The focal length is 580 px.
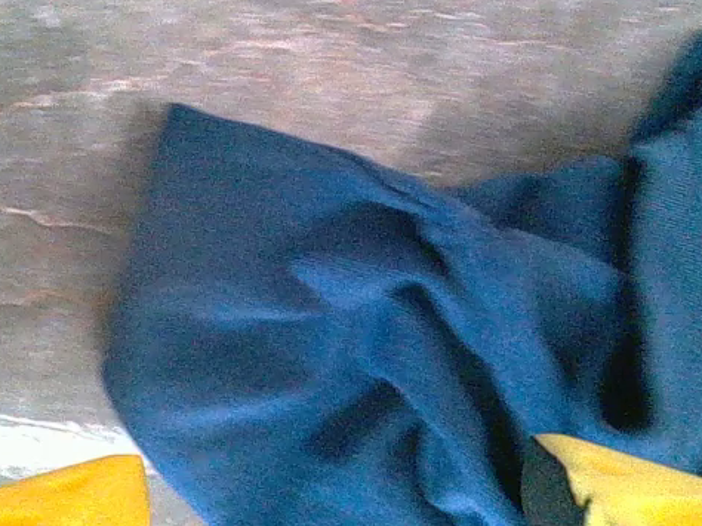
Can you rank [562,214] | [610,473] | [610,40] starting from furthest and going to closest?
[610,40], [562,214], [610,473]

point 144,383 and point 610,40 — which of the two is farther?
point 610,40

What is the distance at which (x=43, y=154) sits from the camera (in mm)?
124

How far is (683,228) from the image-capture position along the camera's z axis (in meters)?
0.151

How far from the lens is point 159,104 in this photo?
0.435ft

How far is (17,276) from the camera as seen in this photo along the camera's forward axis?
0.416ft

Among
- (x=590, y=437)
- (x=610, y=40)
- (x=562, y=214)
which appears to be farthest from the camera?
(x=610, y=40)

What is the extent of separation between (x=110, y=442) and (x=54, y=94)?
3.42 inches

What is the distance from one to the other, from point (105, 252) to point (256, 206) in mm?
39

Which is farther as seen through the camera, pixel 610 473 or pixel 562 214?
pixel 562 214

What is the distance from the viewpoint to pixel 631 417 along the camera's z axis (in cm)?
13.3

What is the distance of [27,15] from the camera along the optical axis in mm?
115

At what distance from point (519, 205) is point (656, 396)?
2.45 inches

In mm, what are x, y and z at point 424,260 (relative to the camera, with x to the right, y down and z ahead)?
(16, -1, 129)

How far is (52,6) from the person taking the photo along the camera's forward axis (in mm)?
117

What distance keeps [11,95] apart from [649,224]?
5.84 inches

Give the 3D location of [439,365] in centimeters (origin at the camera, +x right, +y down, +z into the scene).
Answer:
(2.0, 2.3, 13.5)

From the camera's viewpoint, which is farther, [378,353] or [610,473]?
[378,353]

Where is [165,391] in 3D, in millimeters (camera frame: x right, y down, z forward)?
(-44, 30, 136)

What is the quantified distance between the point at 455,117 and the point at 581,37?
0.056 meters

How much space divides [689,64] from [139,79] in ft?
0.641

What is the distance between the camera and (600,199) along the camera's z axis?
0.515 ft

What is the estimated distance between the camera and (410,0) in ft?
0.517
